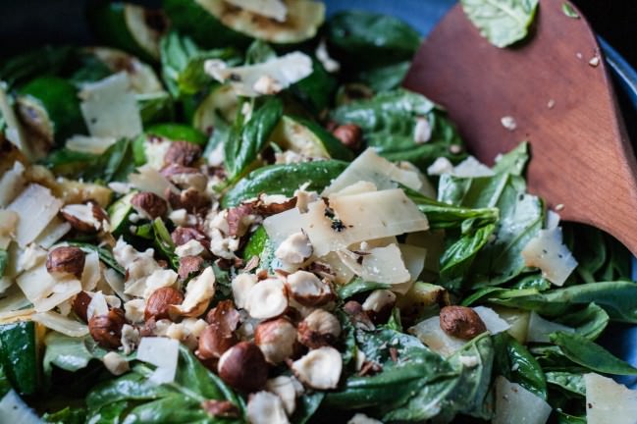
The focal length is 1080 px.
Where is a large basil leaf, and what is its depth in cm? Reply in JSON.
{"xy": [400, 126], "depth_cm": 39.8}
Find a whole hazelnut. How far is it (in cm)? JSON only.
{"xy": [243, 367], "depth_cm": 29.2}
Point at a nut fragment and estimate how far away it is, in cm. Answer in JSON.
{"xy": [219, 331], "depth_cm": 30.4}
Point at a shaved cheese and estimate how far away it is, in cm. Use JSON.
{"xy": [262, 72], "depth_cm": 38.7}
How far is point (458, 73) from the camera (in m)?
0.404
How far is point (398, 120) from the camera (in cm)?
40.0
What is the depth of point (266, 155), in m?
0.374
